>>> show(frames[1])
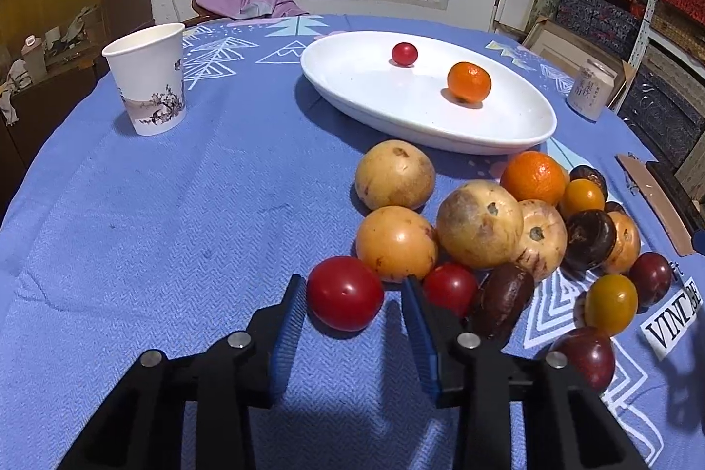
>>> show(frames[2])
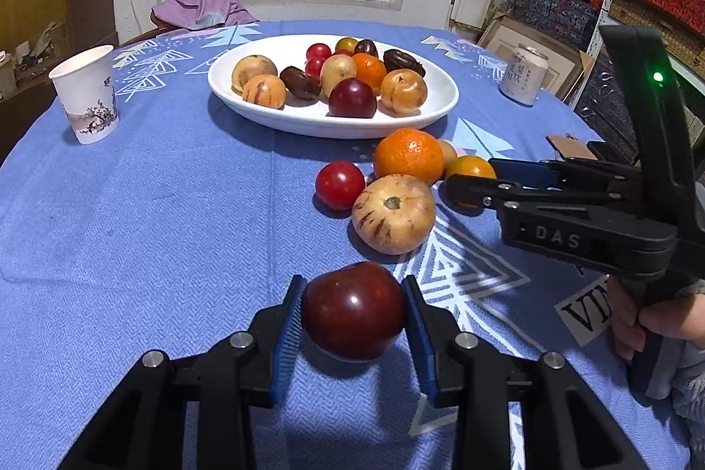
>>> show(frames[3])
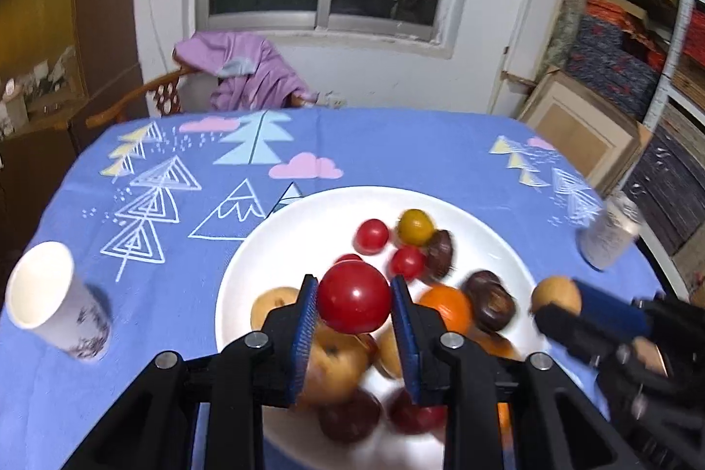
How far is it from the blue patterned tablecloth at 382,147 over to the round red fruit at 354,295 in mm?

329

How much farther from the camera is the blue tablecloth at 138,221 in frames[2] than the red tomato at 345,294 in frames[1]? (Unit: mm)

47

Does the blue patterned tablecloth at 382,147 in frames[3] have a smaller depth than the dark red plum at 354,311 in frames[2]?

no

